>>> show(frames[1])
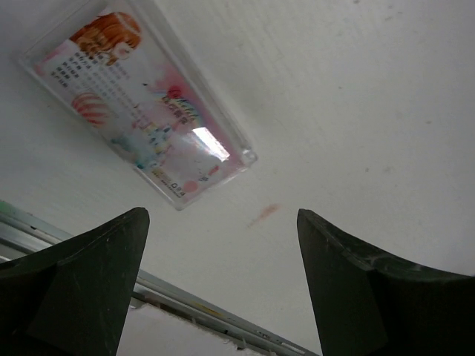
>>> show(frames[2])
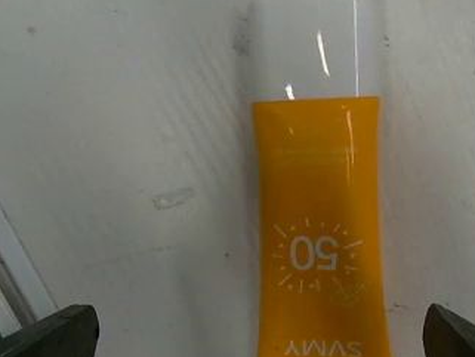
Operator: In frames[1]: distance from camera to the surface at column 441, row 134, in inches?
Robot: 8.5
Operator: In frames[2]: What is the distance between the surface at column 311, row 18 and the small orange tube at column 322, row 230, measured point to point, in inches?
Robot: 2.4
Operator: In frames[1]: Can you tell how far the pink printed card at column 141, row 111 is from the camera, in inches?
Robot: 6.1
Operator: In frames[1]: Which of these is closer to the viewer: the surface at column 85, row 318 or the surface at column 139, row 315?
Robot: surface at column 85, row 318
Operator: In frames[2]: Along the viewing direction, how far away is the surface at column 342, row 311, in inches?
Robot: 6.5
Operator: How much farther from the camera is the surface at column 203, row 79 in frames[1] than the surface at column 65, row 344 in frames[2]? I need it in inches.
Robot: 1.0
